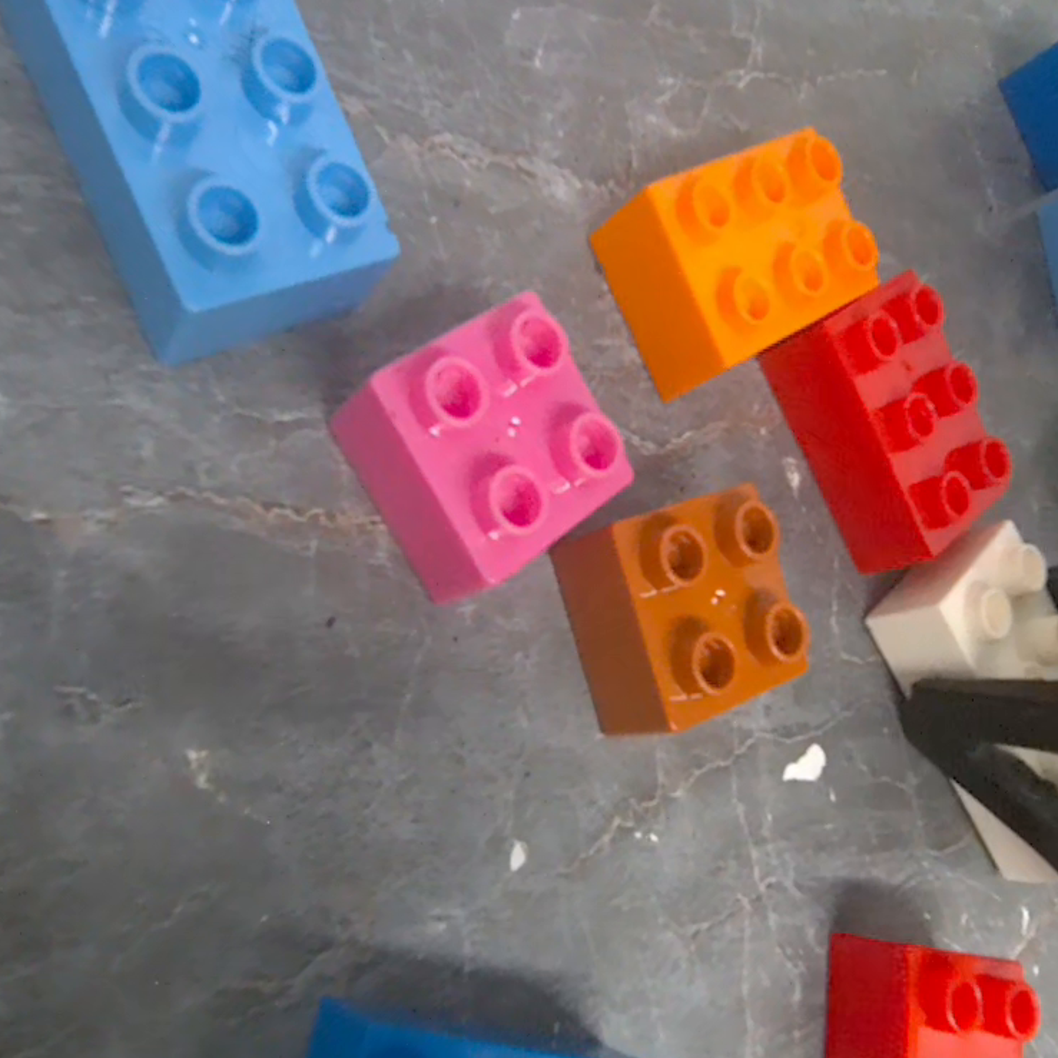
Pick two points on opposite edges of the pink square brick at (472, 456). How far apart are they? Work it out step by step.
Actual size ≈ 3.6 cm
Edge pixels: (381, 512), (588, 387)
Size in the image = sqrt((588 - 381)^2 + (512 - 387)^2) = 242 px
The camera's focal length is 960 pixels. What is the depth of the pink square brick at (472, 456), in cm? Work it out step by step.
Distance = focal length * actual size / size in the image = 960 * 3.6 / 242 = 14.3 cm
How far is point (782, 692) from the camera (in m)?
0.184
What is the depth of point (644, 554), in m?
0.146
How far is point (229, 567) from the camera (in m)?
0.133
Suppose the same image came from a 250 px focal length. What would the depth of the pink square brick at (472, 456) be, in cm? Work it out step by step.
Distance = focal length * actual size / size in the image = 250 * 3.6 / 242 = 3.7 cm
